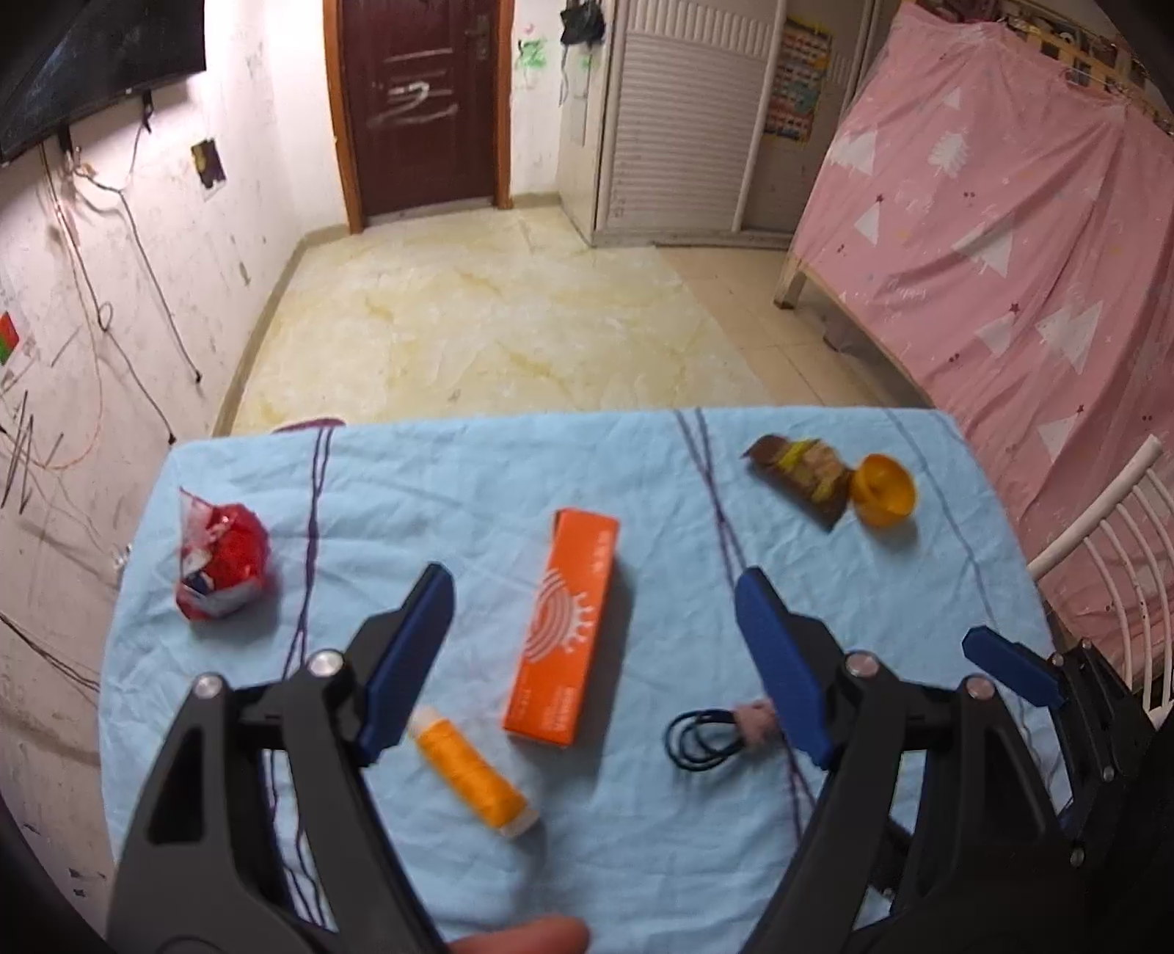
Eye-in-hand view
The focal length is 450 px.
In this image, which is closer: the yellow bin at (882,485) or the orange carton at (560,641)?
orange carton
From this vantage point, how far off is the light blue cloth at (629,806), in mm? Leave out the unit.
133
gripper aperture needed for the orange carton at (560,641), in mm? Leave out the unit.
23
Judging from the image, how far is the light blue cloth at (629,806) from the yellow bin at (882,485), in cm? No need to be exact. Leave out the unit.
21
